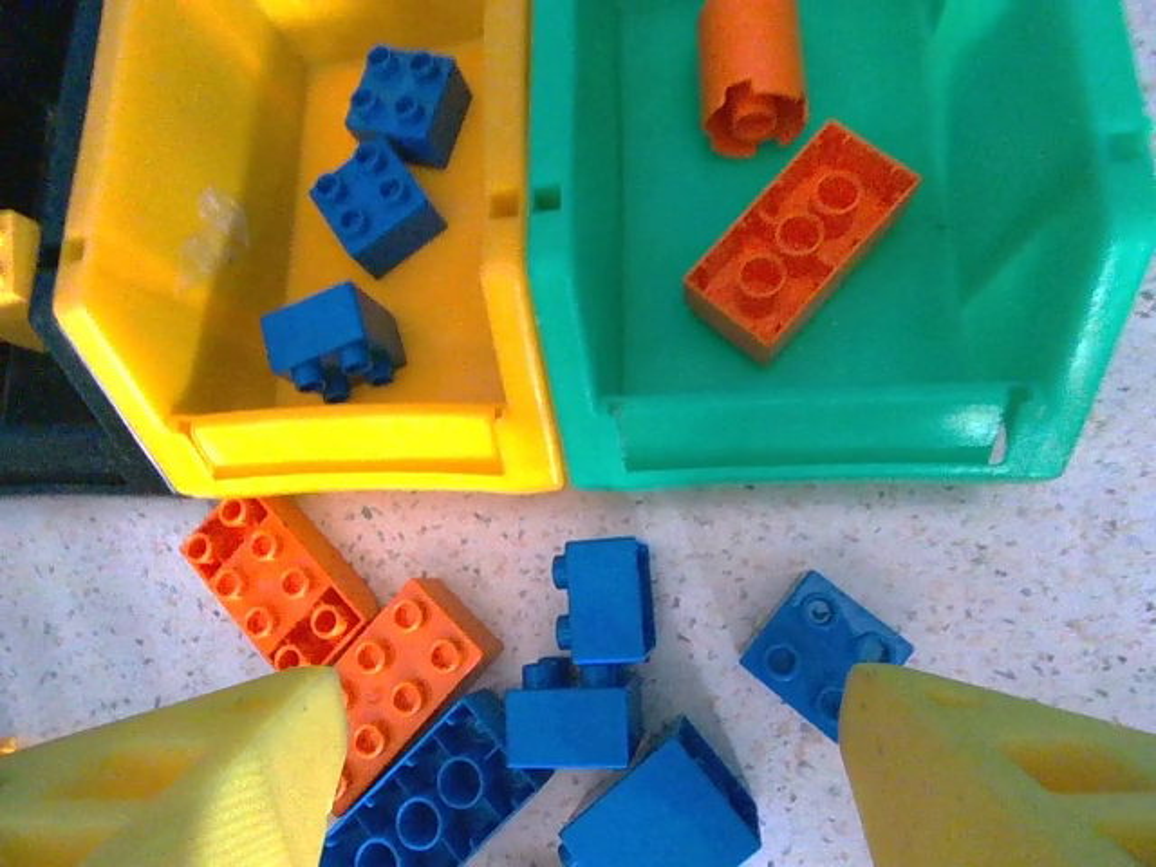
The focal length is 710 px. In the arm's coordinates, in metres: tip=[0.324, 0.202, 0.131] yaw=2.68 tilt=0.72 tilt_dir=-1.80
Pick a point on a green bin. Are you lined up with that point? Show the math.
Green bin: pixel (795, 452)
Spot straight below the gripper: (670, 653)
Offset right in the image ≈ 0.036 m
Offset up in the image ≈ 0.049 m
Image right, in the arm's axes = (cos(yaw), sin(yaw)) = (cos(2.68), sin(2.68)) = (-0.895, 0.445)
Image up, in the arm's axes = (-sin(yaw), cos(yaw)) = (-0.445, -0.895)
Move = offset right × image right + offset up × image up = 0.036 × (-0.895, 0.445) + 0.049 × (-0.445, -0.895) = (-0.054, -0.028) m
Goal = tip + move = (0.324, 0.202) + (-0.054, -0.028) = (0.270, 0.174) m
Distance to move = √((-0.054)² + (-0.028)²) = 0.061 m
Lined up (within 0.02 m)? 0.061 ≥ 0.02, so no
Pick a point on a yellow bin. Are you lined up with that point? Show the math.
Yellow bin: pixel (344, 474)
Spot straight below the gripper: (670, 653)
Offset right in the image ≈ -0.086 m
Offset up in the image ≈ 0.049 m
Image right, in the arm's axes = (cos(yaw), sin(yaw)) = (cos(2.68), sin(2.68)) = (-0.895, 0.445)
Image up, in the arm's axes = (-sin(yaw), cos(yaw)) = (-0.445, -0.895)
Move = offset right × image right + offset up × image up = -0.086 × (-0.895, 0.445) + 0.049 × (-0.445, -0.895) = (0.055, -0.082) m
Goal = tip + move = (0.324, 0.202) + (0.055, -0.082) = (0.379, 0.120) m
Distance to move = √(0.055² + (-0.082)²) = 0.099 m
Lined up (within 0.02 m)? 0.099 ≥ 0.02, so no
